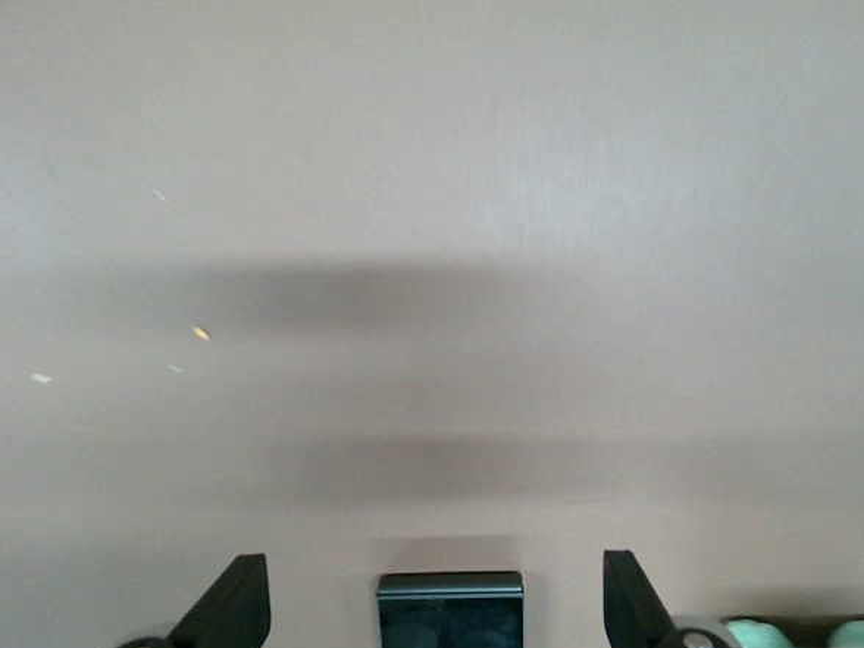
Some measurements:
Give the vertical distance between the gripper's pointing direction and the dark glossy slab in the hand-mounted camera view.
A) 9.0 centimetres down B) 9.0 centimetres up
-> A
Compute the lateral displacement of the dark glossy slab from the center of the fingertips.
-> 0.1 centimetres right.
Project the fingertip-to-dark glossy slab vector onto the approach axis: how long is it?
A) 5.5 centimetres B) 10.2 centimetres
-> B
